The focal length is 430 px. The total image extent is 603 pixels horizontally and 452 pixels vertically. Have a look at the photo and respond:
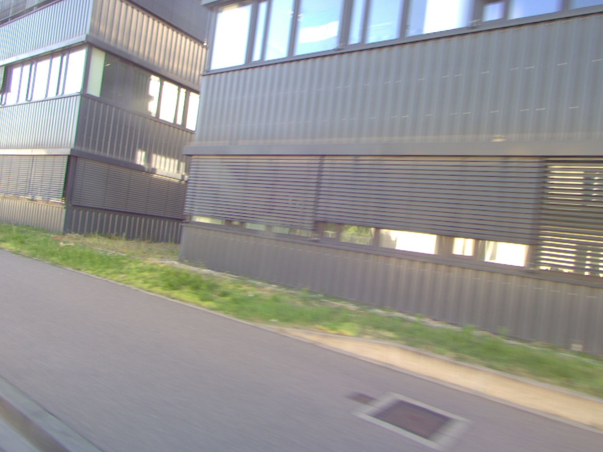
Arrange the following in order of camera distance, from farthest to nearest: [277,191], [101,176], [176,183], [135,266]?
[176,183], [101,176], [135,266], [277,191]

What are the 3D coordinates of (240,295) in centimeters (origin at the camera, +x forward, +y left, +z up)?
(731, 104, -114)

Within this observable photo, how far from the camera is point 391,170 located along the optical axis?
7.17 meters

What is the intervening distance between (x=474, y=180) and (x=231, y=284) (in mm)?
4619

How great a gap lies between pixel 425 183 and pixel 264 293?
3.32 metres

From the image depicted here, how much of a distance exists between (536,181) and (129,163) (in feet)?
44.4

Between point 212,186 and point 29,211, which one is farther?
point 29,211

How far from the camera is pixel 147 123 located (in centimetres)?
1599

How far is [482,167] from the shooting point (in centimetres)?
626

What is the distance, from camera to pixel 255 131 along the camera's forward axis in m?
9.24

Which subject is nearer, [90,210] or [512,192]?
[512,192]

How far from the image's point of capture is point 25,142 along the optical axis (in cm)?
1624

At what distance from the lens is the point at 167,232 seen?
1713cm

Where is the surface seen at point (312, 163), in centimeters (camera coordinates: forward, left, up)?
(815, -22, 115)

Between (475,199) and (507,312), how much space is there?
5.37 feet

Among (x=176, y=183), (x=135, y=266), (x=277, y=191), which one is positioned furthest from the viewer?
(x=176, y=183)

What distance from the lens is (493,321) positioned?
19.8ft

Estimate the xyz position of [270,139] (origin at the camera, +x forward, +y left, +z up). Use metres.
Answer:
(8.97, 0.64, 1.74)

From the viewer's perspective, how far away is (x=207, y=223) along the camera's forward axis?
394 inches

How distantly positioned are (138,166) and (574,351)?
14.5 metres

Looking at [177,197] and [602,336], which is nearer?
[602,336]

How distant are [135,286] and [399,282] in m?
4.72

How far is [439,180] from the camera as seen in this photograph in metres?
6.62
